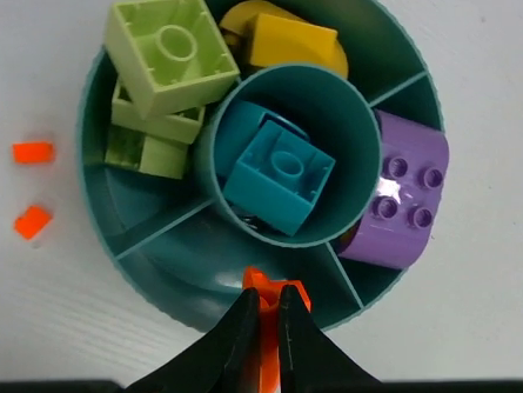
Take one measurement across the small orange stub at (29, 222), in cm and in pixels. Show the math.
Actual span ≈ 1.8 cm
Edges: (19, 233), (44, 208)
Span in pixels = √((44 − 19)² + (233 − 208)²) = 35 px
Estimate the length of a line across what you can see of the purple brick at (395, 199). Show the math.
Actual span ≈ 5.8 cm
Edges: (378, 263), (416, 124)
Span in pixels = √((416 − 378)² + (263 − 124)²) = 144 px
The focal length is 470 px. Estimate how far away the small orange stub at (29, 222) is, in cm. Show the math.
Depth = focal length × actual span ÷ span in pixels = 470 × 1.8 ÷ 35 = 24.2 cm
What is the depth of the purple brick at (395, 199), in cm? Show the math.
Depth = focal length × actual span ÷ span in pixels = 470 × 5.8 ÷ 144 = 18.9 cm
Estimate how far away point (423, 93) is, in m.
0.199
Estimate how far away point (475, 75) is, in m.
0.306
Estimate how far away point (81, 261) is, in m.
0.253
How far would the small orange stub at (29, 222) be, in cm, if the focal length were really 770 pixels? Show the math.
Depth = focal length × actual span ÷ span in pixels = 770 × 1.8 ÷ 35 = 39.6 cm
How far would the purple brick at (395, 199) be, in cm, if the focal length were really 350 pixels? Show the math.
Depth = focal length × actual span ÷ span in pixels = 350 × 5.8 ÷ 144 = 14.1 cm
